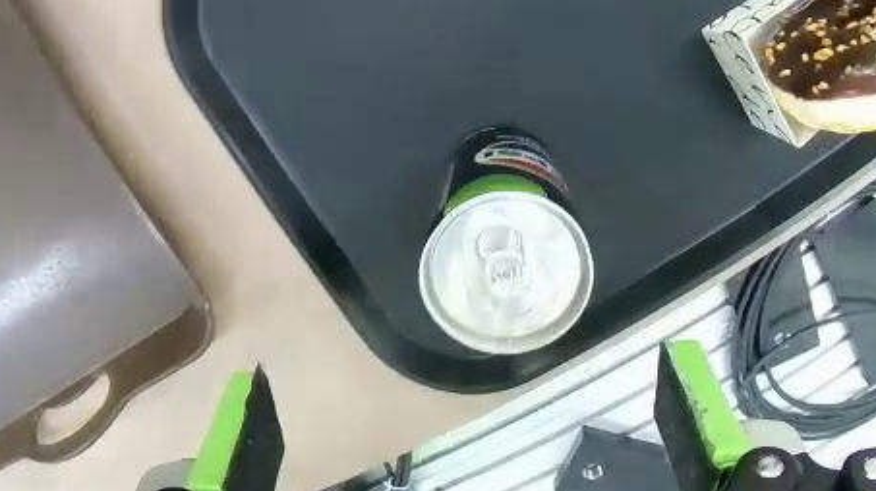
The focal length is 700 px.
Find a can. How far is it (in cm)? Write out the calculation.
Position in the image: (503, 277)
Edge pixels: (437, 219), (593, 270)
Apparent size = √((593 − 437)² + (270 − 219)²) = 164 px
Actual size ≈ 5.1 cm
Distance from the camera = focal length × actual size / apparent size = 700 × 5.1 / 164 = 21.8 cm
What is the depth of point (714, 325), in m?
0.49
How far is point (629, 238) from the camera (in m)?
0.33
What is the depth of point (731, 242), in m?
0.32
